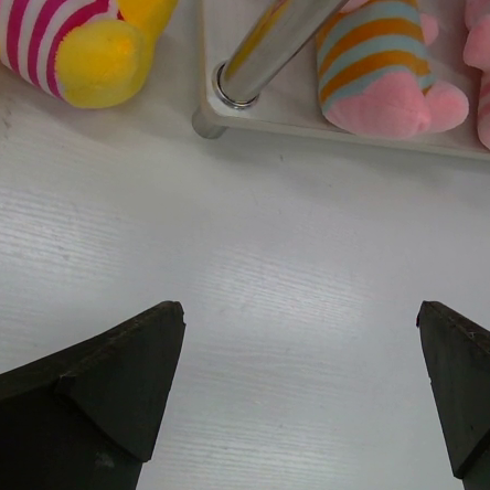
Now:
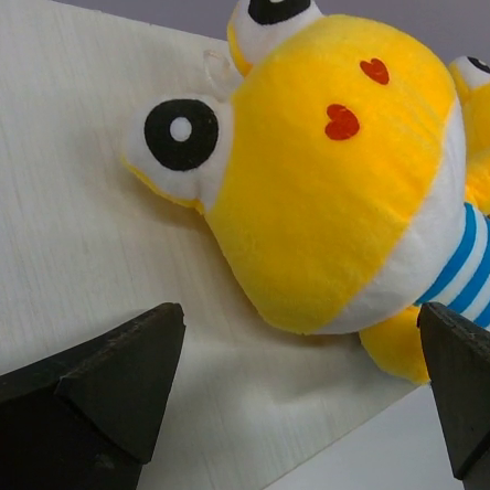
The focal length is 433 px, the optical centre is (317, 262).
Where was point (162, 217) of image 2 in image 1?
out of view
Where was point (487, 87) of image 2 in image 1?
out of view
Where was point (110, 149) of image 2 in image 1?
out of view
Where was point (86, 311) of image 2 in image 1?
out of view
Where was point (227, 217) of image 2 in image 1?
out of view
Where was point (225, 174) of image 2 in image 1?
out of view
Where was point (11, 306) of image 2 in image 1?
out of view
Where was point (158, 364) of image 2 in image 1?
on the gripper
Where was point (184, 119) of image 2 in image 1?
out of view
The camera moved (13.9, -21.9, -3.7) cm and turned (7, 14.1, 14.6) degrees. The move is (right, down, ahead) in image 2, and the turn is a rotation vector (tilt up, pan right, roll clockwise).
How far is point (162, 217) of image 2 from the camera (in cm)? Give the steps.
Same point in image 1: out of view, so can't triangulate
Depth ≈ 16.4 cm
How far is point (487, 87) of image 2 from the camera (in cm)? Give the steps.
Same point in image 1: out of view, so can't triangulate
Depth ≈ 30.1 cm
